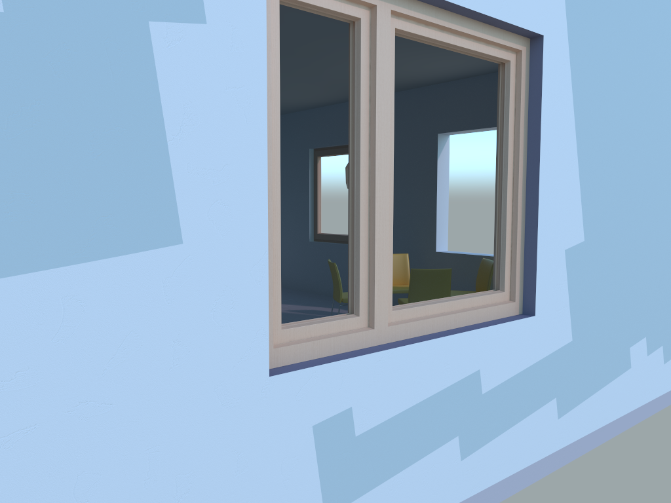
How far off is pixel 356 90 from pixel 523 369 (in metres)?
1.49

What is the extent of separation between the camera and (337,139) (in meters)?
7.44

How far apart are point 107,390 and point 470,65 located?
4792 mm

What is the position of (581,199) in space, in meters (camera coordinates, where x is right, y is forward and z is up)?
(1.23, 2.90, 0.26)

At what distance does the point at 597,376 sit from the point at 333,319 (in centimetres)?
187

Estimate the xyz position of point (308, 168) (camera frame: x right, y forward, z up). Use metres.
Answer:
(-0.37, 7.93, 1.13)

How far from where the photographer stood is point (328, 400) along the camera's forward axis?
1894 millimetres

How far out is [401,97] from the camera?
6.57 meters

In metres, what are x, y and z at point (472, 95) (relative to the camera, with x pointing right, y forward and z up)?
(1.38, 5.84, 1.57)

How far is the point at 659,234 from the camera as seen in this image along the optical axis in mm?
3564

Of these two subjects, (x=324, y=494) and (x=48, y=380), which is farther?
(x=324, y=494)

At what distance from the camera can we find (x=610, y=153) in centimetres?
307

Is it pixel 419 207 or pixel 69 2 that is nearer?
pixel 69 2

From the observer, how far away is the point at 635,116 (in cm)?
325

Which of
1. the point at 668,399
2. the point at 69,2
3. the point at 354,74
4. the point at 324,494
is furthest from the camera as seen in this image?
the point at 668,399

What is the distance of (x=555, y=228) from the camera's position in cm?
275

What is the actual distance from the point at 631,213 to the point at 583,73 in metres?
0.92

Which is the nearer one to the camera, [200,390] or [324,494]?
[200,390]

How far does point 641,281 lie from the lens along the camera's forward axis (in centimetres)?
343

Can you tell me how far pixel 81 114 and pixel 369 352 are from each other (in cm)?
119

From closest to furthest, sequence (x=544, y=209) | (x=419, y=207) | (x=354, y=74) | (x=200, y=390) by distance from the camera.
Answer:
1. (x=200, y=390)
2. (x=354, y=74)
3. (x=544, y=209)
4. (x=419, y=207)

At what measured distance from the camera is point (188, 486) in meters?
1.58

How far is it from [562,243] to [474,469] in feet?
3.74
